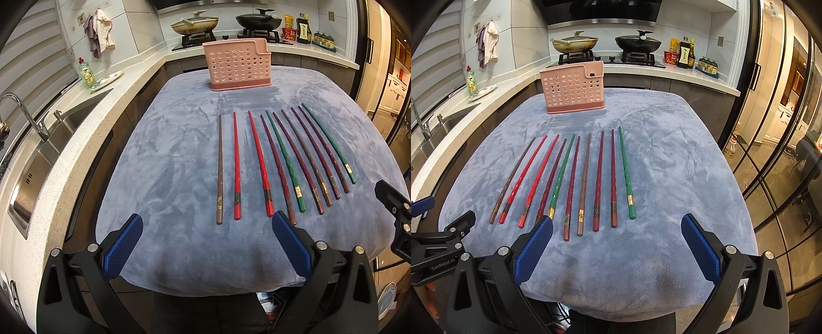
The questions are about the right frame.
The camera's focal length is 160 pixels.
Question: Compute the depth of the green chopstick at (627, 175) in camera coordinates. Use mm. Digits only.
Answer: 273

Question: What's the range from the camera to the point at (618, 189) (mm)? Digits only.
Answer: 256

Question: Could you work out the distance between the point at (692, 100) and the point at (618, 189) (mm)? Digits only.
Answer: 901

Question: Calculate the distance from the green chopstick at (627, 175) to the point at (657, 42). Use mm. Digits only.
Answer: 1000

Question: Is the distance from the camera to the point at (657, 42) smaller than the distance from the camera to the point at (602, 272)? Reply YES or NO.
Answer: NO

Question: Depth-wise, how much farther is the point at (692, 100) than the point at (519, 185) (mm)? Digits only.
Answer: 599

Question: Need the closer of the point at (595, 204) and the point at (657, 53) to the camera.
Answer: point at (595, 204)

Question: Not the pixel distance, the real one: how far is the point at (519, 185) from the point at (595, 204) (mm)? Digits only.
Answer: 156

